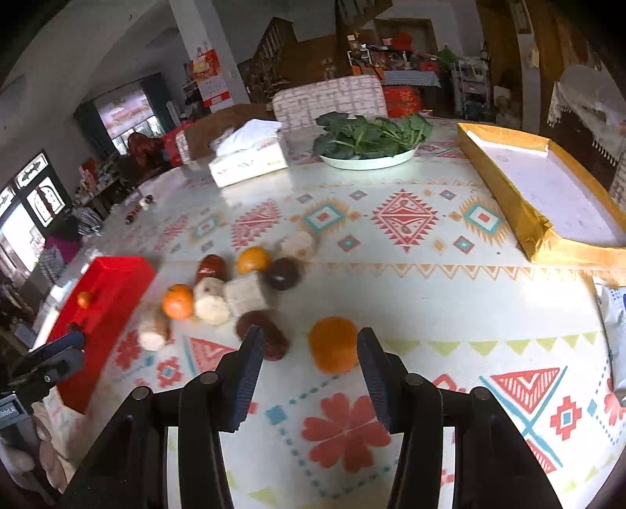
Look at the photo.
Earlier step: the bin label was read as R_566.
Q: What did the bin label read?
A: R_566
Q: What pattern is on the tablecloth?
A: It has colourful geometric diamonds, triangles and a red flower shape on a pale background.
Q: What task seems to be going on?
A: Sorting items into trays
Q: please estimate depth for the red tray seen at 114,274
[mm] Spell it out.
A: Three hundred thirty-one millimetres
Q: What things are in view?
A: A table holds a red tray, a gold-edged tray, a tissue box, a dish of green leaves and a group of round, fruit-like items.
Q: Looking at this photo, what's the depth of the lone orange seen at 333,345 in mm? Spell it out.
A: One hundred thirty millimetres
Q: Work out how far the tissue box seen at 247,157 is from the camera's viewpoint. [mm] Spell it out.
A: Three hundred seventy-seven millimetres
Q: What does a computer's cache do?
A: It keeps frequently used data close at hand so it can be accessed faster.
